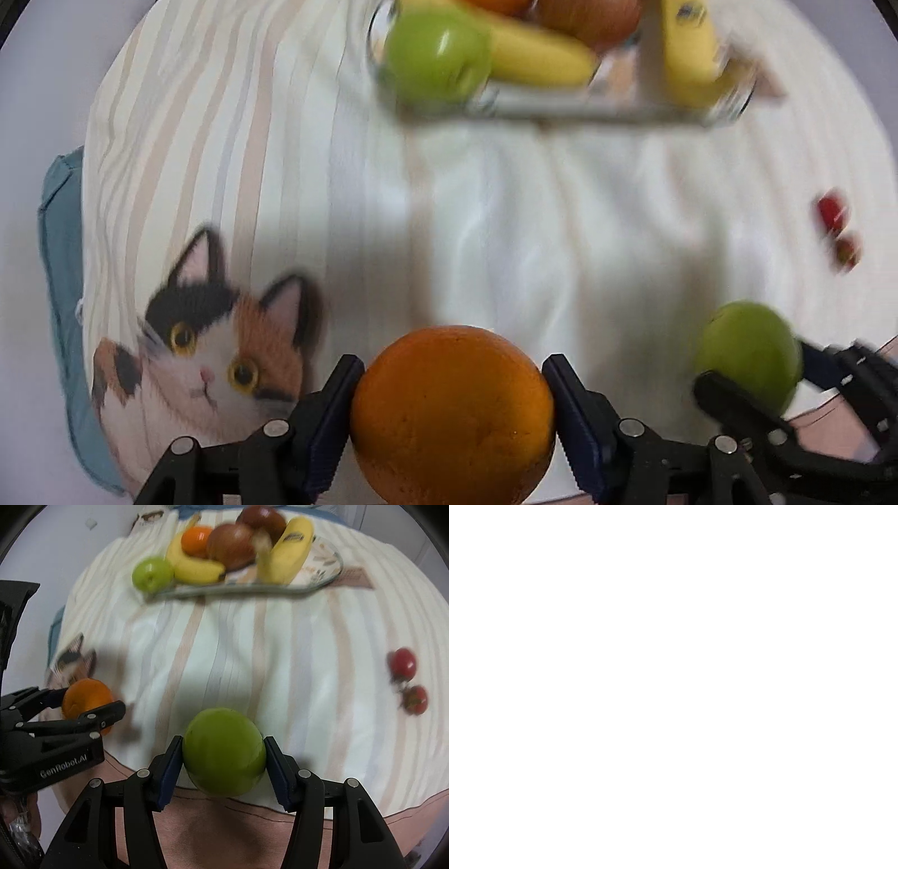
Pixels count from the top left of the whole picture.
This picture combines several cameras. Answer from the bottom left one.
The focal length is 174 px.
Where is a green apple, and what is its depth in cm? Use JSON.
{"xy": [224, 751], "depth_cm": 8.8}
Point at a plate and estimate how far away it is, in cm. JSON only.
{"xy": [331, 572], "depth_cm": 12.5}
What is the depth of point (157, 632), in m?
0.177
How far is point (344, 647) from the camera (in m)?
0.115
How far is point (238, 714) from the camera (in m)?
0.102
